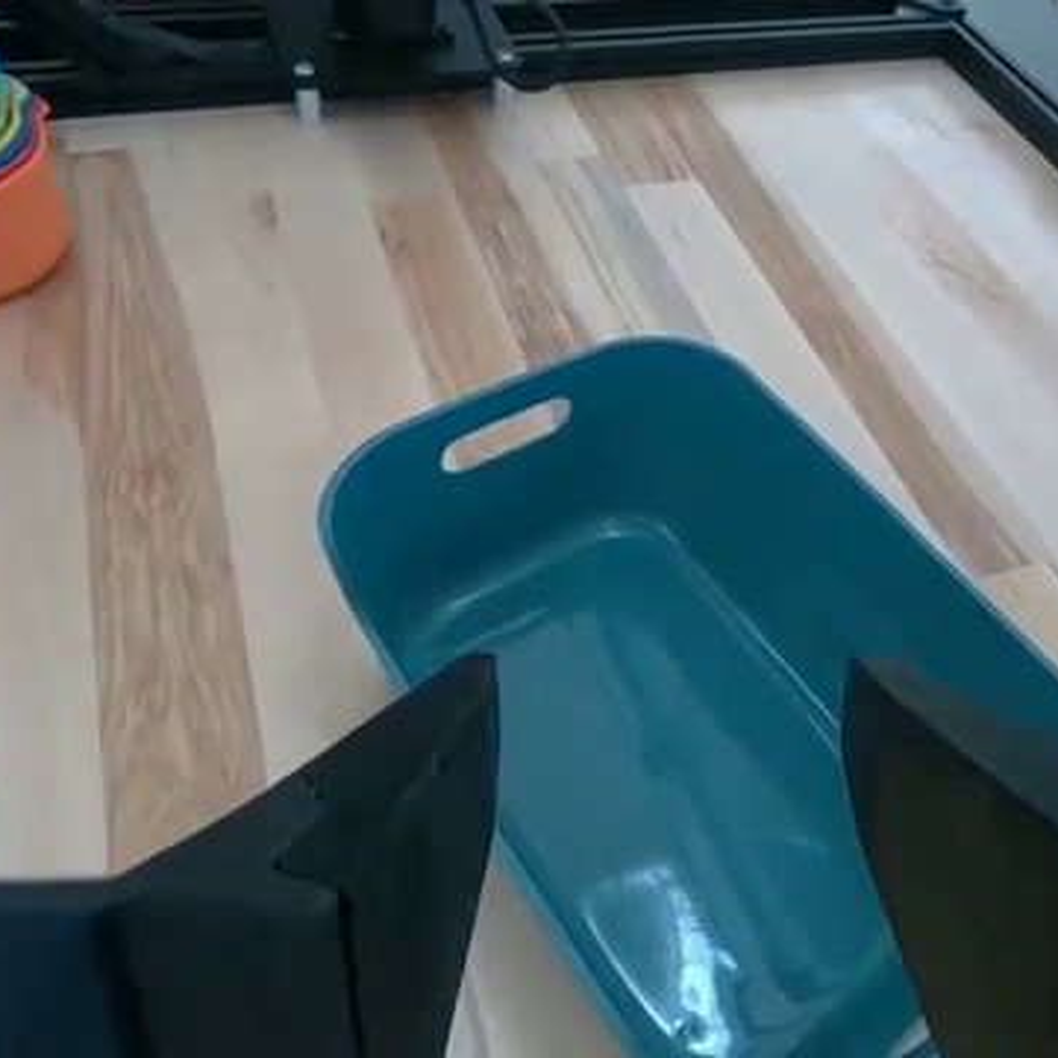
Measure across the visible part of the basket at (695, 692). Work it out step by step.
Actual size: about 15.4 cm
Edges: (501, 848), (945, 554)
Size in pixels = sqrt((945 - 501)^2 + (848 - 554)^2) = 533 px
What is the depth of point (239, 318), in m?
0.414
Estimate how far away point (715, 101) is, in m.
0.573
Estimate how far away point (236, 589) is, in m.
0.332
